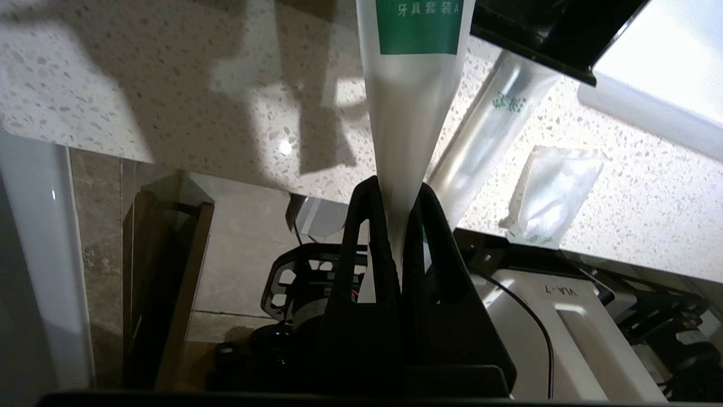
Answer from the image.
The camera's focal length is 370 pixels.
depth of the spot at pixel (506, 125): 24 centimeters
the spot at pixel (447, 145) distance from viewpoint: 25 centimeters
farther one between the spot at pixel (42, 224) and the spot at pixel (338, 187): the spot at pixel (42, 224)
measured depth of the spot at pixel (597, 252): 37 centimeters
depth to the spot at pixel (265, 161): 24 centimeters
